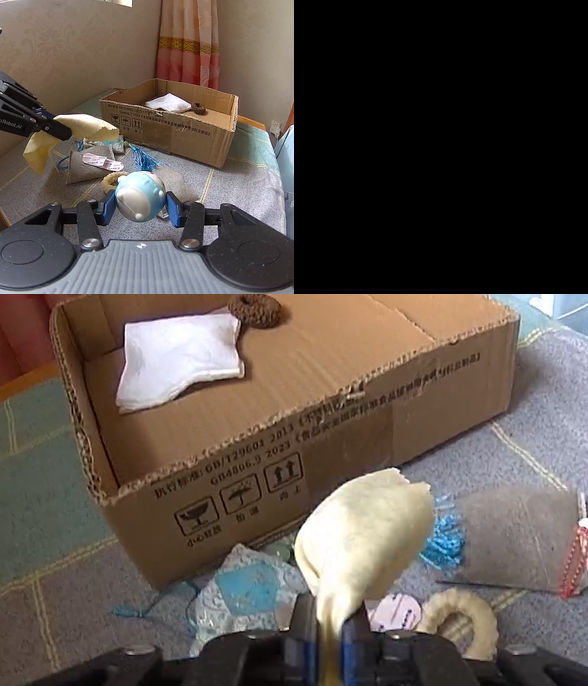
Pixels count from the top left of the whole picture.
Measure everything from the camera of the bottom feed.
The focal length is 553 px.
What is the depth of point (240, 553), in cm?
28.1
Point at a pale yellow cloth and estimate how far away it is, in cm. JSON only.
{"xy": [365, 539], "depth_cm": 15.2}
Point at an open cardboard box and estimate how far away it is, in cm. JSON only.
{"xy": [309, 454], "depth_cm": 27.4}
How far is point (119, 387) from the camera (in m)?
0.368
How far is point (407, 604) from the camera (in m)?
0.256
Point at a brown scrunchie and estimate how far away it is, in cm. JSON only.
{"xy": [257, 310], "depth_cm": 41.2}
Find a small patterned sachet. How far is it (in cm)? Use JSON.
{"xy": [243, 595], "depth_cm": 25.7}
